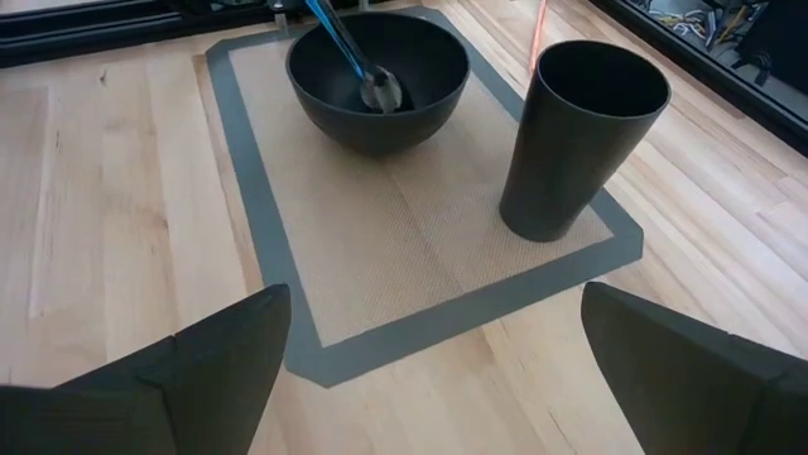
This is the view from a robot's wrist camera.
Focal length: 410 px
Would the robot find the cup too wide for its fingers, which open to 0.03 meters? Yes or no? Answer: Yes.
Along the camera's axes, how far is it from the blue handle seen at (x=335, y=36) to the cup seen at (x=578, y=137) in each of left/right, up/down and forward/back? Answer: 0.158 meters right; 0.117 meters down; 0.127 meters back.
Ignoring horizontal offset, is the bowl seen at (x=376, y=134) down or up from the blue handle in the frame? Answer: Down.
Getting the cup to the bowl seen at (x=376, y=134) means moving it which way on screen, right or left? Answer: Left.
